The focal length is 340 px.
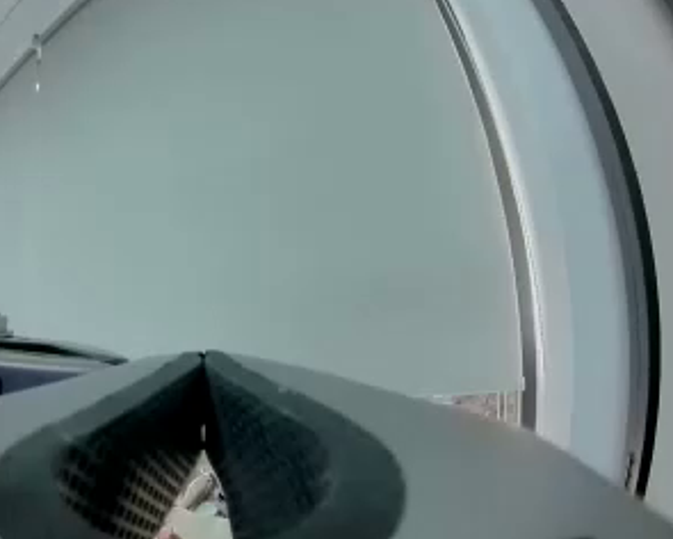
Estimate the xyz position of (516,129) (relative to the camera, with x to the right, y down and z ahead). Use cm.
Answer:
(38.5, -26.3, 68.9)

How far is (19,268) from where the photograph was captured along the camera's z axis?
1321 mm

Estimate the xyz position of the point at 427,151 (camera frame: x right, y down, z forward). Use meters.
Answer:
(0.215, -0.254, 0.784)

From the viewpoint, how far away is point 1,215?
1361 mm

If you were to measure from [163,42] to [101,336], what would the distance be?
116.8 cm

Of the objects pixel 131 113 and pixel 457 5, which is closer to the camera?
pixel 457 5

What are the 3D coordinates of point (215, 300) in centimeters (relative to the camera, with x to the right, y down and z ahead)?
(-34.2, 9.9, 97.8)

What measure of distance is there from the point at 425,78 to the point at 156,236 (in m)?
0.912

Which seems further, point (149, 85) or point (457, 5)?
point (149, 85)

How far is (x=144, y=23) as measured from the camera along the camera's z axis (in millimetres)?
948

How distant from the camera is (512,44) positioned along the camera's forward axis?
66.0 centimetres

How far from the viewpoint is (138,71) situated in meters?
0.980

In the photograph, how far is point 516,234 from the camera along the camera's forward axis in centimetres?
72.6

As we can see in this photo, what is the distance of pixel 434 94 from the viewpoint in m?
0.761

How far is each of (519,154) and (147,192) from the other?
1.055 meters

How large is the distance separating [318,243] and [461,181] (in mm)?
359

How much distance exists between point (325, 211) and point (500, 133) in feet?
1.404

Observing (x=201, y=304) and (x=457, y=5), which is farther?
(x=201, y=304)

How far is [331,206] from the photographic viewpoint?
2.813 feet

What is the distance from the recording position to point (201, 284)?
984mm

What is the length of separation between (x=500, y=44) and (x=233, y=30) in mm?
738
